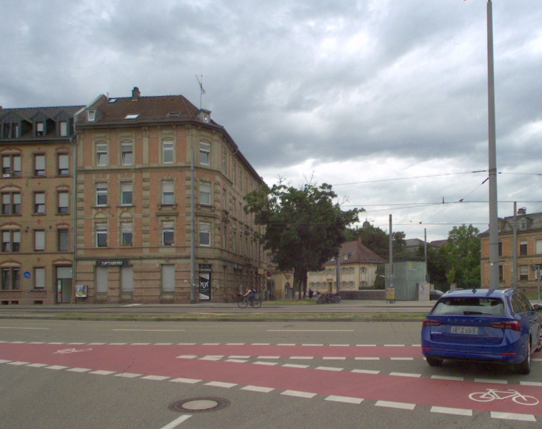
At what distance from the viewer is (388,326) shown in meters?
14.0

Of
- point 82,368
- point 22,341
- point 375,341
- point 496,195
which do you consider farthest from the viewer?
point 496,195

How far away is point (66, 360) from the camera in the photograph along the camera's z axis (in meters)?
9.47

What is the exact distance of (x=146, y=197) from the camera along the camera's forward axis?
3813 cm

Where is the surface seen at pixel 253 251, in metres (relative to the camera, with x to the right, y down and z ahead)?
(-1.94, 4.68, 52.55)

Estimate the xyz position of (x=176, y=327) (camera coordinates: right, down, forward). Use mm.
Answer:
(-3487, 4224, 15869)

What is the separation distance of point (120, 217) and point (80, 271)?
576 cm

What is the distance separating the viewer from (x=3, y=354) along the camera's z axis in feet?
36.0

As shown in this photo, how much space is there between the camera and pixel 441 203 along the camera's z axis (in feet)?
68.4

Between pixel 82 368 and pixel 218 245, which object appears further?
pixel 218 245

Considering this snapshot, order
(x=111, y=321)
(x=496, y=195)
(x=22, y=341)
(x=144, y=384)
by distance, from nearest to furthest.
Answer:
(x=144, y=384) → (x=22, y=341) → (x=496, y=195) → (x=111, y=321)

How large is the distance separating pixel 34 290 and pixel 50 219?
6.32 m

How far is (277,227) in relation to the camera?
124 feet

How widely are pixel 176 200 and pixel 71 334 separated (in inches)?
925

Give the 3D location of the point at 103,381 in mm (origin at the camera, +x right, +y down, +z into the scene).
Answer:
(-2791, 2779, 7091)

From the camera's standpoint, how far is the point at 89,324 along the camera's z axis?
17.9 meters

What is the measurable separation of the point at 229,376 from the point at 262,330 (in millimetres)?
7097

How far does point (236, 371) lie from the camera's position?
7253mm

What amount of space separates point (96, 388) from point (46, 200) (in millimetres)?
37379

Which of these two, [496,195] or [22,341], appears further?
[496,195]

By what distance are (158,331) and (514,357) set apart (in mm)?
11986

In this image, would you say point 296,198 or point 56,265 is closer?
point 296,198

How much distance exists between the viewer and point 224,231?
4084 cm
